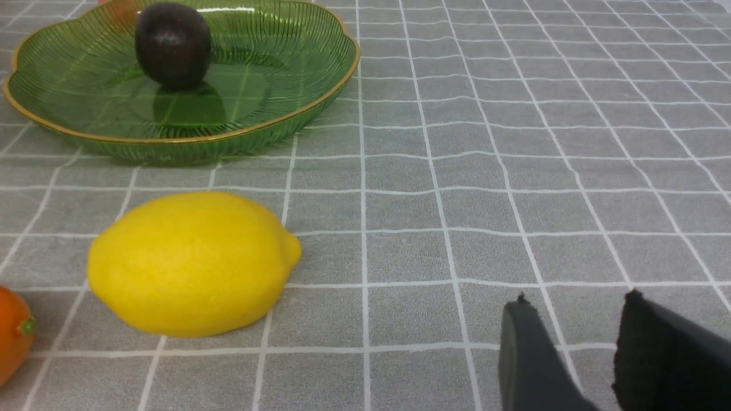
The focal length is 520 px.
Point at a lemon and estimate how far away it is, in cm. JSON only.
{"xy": [191, 263], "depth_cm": 21.1}
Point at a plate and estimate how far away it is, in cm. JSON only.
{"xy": [285, 53], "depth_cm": 44.8}
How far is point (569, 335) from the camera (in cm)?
25.2
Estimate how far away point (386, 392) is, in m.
0.226
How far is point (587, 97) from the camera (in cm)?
42.2
